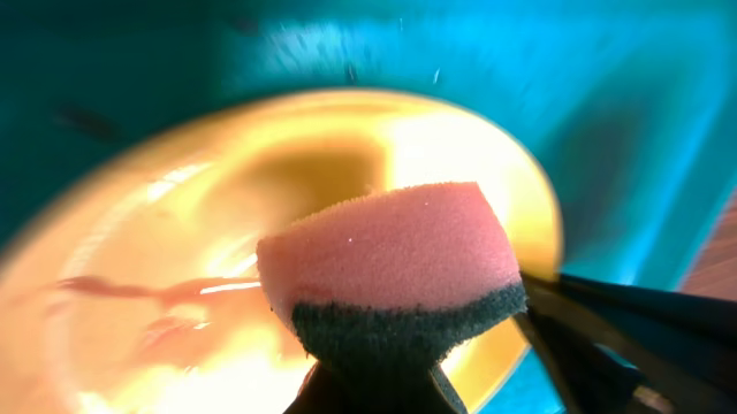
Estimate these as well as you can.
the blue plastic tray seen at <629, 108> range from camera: 15 cm
